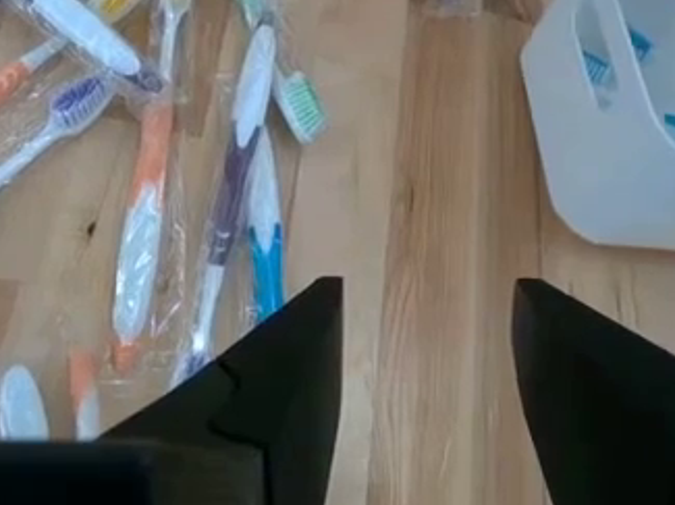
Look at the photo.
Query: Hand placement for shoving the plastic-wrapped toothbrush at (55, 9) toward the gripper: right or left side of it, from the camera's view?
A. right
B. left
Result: B
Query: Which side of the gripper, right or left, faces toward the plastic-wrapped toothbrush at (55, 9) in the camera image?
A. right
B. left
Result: B
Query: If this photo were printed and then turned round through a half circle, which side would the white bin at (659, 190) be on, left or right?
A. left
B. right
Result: A
